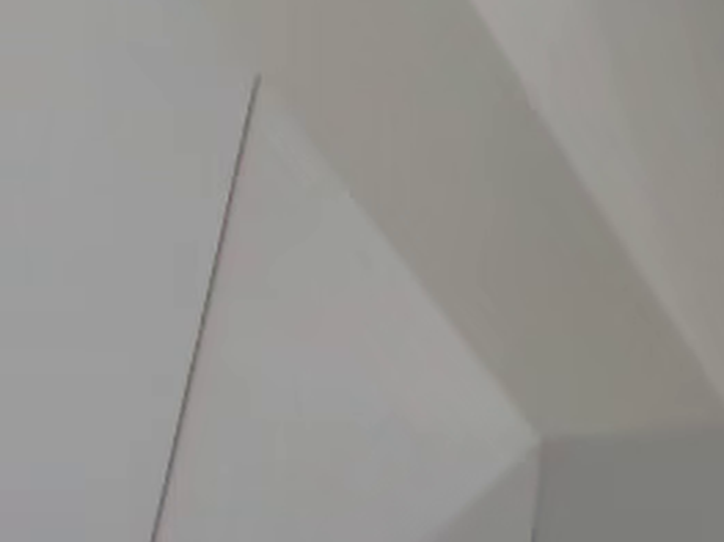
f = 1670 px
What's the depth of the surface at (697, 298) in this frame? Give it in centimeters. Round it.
170

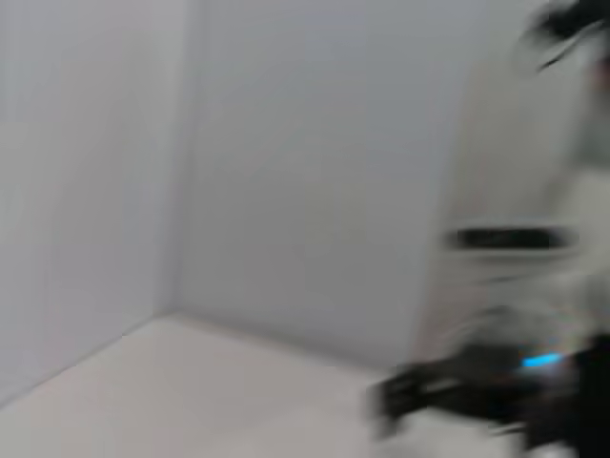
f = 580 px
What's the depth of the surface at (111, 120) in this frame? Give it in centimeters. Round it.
71

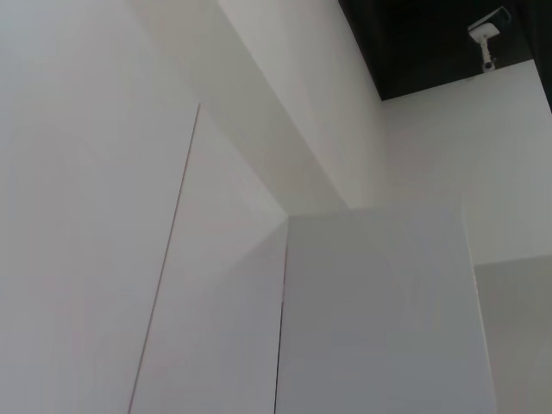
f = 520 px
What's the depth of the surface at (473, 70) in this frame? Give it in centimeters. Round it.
256

